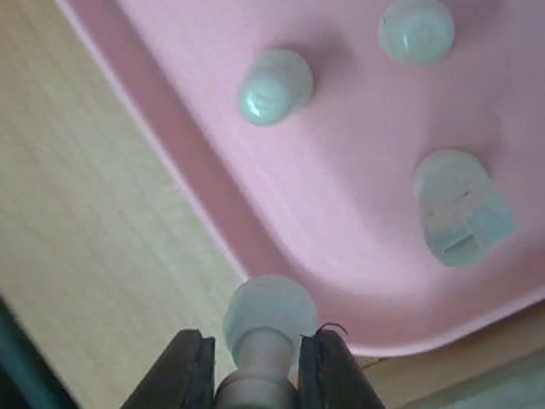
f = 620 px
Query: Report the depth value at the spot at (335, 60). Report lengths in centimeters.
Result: 14.1
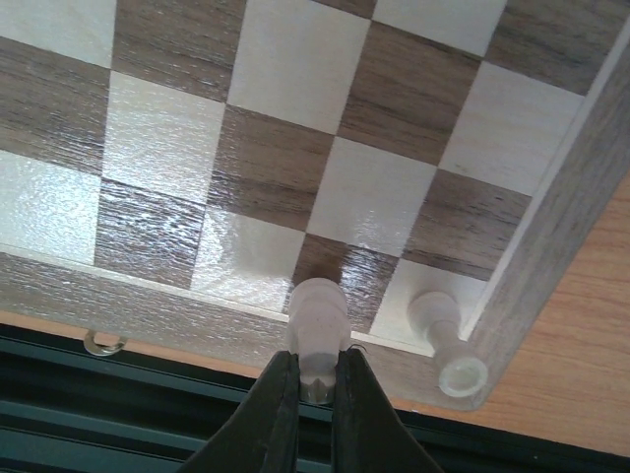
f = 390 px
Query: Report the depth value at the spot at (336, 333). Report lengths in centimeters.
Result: 9.4
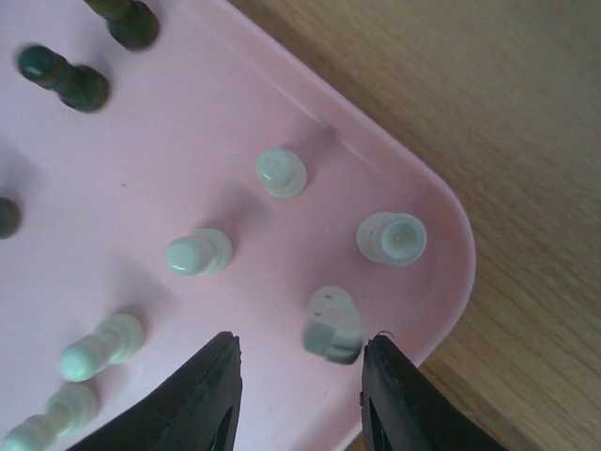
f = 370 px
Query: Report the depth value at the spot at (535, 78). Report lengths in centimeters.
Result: 12.3
